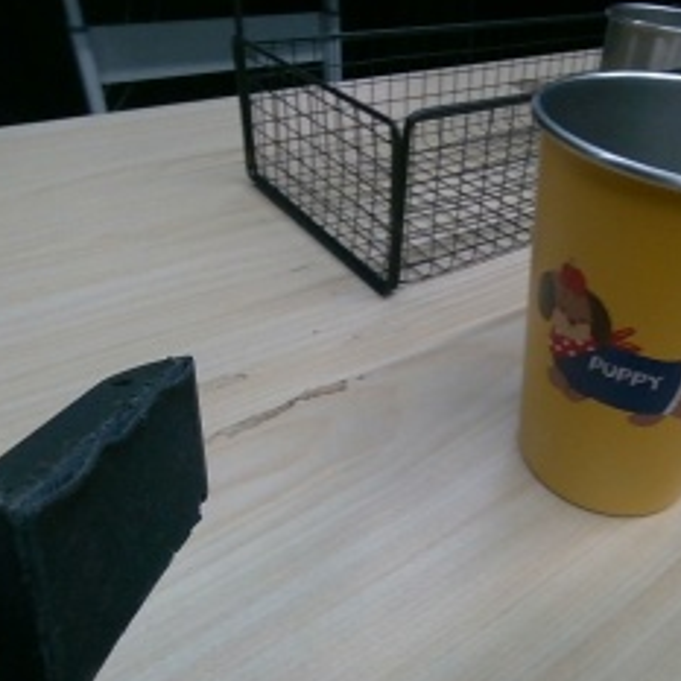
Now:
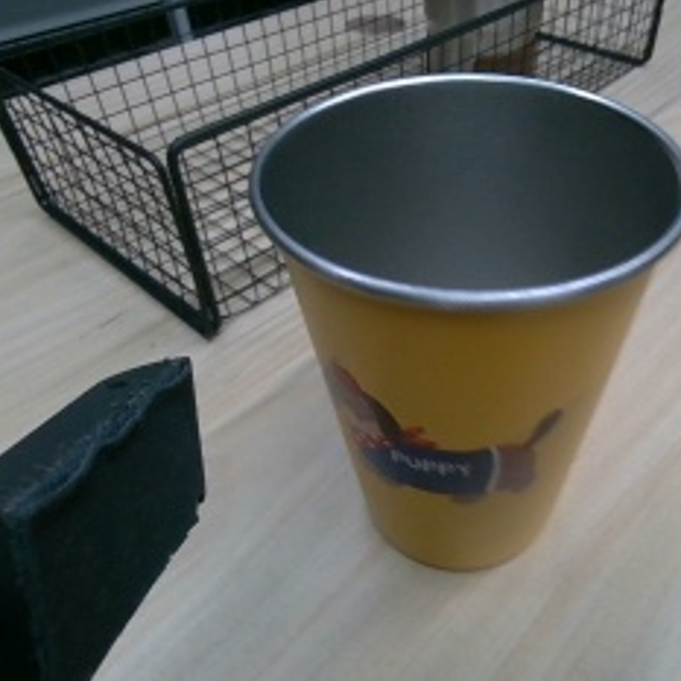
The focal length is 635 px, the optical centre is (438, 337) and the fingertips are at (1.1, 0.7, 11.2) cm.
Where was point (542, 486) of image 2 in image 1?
out of view
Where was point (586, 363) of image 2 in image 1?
out of view
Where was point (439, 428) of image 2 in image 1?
[648, 331]
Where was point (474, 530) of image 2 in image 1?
[628, 469]
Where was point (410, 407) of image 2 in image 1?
[628, 306]
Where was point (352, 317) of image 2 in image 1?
[599, 207]
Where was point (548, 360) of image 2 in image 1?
out of view
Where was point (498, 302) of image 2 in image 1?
out of view
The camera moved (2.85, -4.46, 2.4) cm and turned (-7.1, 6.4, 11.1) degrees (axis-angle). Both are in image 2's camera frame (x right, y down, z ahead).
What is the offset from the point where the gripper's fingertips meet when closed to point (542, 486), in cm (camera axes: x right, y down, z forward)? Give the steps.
Same point in image 1: out of view, so can't triangulate
Estimated depth ≈ 15.1 cm
Right of the camera = (x - centre x) · depth / focal length = (542 - 438) · 15.1 / 635 = 2.5 cm
Down from the camera = (y - centre y) · depth / focal length = (486 - 337) · 15.1 / 635 = 3.5 cm
Offset = (right, down, depth) - fingertips = (2.5, 3.5, 15.1) - (1.1, 0.7, 11.2) = (1.4, 2.8, 3.9) cm
Between the fingers? no
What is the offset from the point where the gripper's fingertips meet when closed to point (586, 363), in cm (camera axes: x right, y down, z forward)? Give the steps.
Same point in image 1: out of view, so can't triangulate
Estimated depth ≈ 11.8 cm
Right of the camera = (x - centre x) · depth / focal length = (586 - 438) · 11.8 / 635 = 2.8 cm
Down from the camera = (y - centre y) · depth / focal length = (363 - 337) · 11.8 / 635 = 0.5 cm
Offset = (right, down, depth) - fingertips = (2.8, 0.5, 11.8) - (1.1, 0.7, 11.2) = (1.7, -0.2, 0.6) cm
Between the fingers? maybe
